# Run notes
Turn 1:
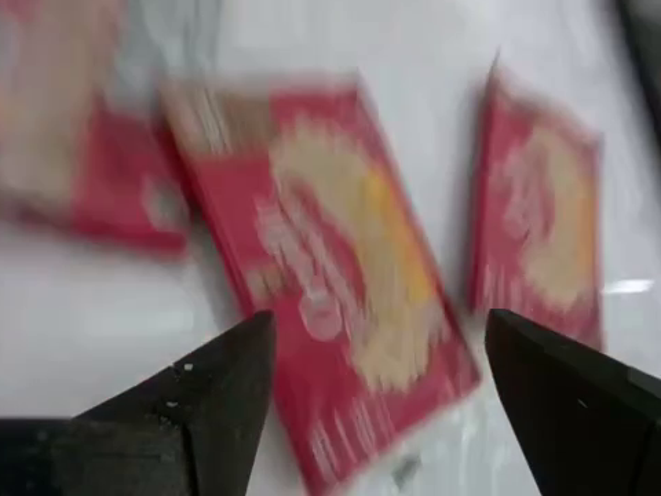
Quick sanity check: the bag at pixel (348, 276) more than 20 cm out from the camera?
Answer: No.
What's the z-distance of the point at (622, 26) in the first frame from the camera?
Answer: ~35.2 cm.
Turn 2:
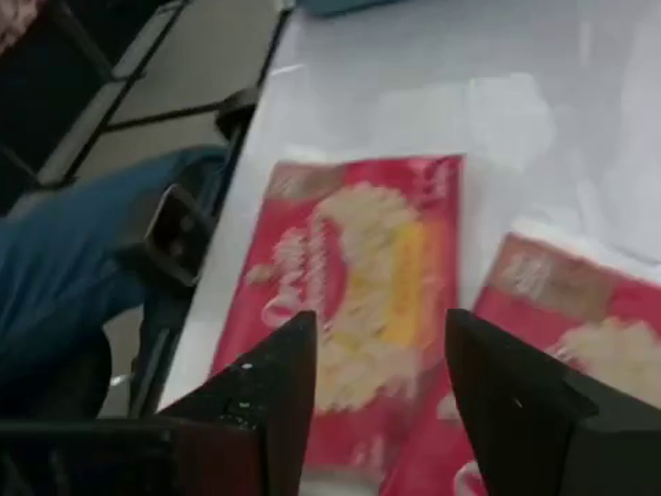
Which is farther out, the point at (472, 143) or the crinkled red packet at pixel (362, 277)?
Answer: The point at (472, 143).
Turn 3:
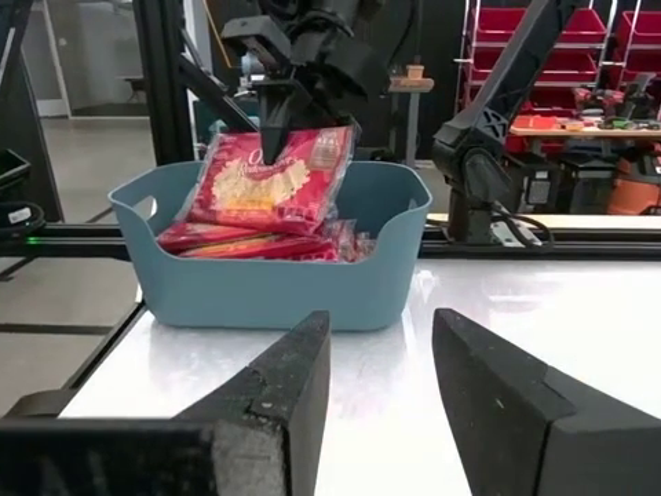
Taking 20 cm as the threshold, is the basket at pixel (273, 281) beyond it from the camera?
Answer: Yes.
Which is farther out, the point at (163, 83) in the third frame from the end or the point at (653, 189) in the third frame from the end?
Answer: The point at (653, 189) in the third frame from the end.
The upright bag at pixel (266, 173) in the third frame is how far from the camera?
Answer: ~40.8 cm.
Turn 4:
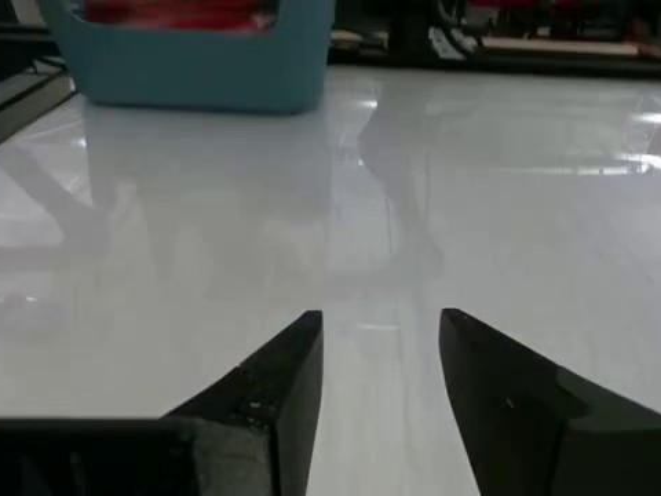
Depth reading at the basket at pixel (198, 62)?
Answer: ~37.9 cm.
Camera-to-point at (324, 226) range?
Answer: ~28.7 cm.
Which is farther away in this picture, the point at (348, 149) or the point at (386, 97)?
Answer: The point at (386, 97).
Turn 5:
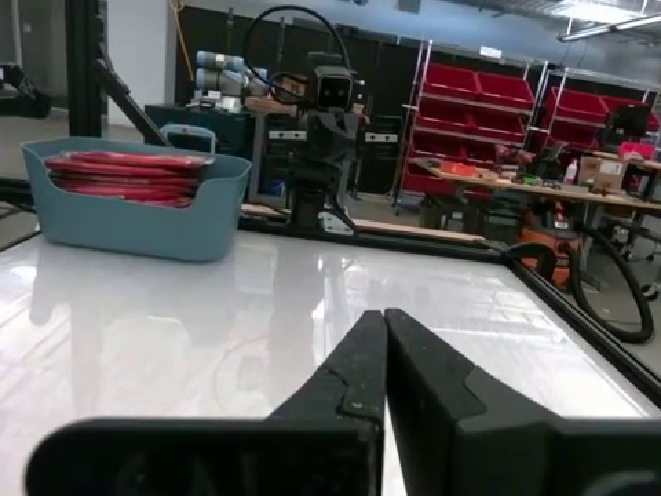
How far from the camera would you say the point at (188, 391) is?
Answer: ~34.7 cm.
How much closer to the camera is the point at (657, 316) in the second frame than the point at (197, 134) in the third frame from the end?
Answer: 36.4 cm.
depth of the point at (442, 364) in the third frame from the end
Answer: ~9.7 cm.
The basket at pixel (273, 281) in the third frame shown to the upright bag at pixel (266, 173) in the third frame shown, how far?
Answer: ~10.8 cm.
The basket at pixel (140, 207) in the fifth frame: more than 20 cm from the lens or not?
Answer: Yes.
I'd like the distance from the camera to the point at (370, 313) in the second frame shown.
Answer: ~18.9 cm.
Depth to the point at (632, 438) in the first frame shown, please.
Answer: ~6.0 cm.
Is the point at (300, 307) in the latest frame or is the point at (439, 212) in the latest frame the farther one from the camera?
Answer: The point at (439, 212) in the latest frame.
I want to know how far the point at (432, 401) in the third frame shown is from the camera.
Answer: ~31.3 cm.
